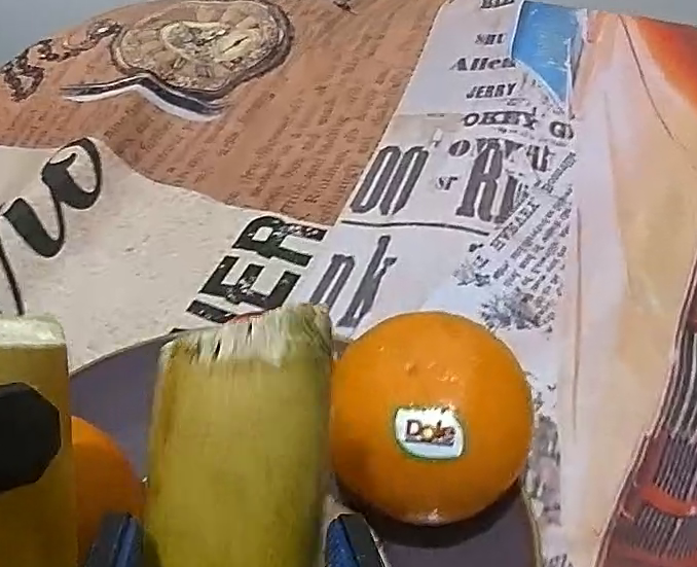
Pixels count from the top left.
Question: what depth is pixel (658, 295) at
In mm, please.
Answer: 259 millimetres

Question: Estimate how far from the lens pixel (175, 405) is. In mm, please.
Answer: 124 millimetres

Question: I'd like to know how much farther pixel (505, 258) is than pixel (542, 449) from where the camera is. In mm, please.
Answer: 70 millimetres

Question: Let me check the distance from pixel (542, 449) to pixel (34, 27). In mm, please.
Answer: 1409 millimetres

